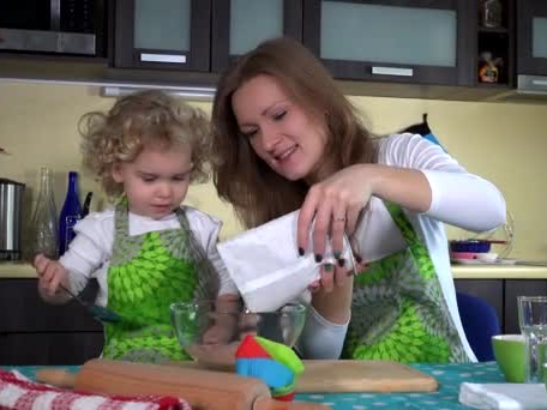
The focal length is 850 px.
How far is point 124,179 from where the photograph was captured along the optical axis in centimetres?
171

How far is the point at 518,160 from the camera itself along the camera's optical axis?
3.33 m

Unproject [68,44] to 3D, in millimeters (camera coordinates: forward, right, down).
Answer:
(2632, -628, -492)

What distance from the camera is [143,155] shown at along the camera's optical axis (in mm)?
1652

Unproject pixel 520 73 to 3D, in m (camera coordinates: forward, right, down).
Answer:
(2.97, 0.86, -0.46)

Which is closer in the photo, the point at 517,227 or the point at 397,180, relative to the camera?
the point at 397,180

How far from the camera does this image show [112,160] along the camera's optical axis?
1697 millimetres

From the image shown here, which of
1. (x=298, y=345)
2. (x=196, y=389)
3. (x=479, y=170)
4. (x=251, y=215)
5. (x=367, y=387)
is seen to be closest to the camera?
(x=196, y=389)

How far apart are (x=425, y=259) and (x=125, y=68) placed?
156 cm

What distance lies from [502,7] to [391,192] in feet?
7.39

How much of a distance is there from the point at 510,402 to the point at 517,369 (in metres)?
0.17

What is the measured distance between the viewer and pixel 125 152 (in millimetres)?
1663

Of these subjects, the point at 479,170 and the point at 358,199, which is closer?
the point at 358,199

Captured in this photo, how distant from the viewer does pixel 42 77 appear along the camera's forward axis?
2.95m

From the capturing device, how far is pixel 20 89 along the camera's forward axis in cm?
297

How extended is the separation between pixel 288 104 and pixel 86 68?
4.79ft

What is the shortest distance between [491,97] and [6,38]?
174 cm

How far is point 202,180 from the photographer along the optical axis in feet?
5.96

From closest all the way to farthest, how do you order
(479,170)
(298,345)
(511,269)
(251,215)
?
(298,345), (251,215), (511,269), (479,170)

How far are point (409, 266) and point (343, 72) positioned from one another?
1.50 m

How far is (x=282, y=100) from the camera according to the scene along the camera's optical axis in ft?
4.91

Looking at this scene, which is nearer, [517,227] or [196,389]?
[196,389]

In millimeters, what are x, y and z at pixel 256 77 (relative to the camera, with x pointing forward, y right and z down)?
(1533, -31, -230)
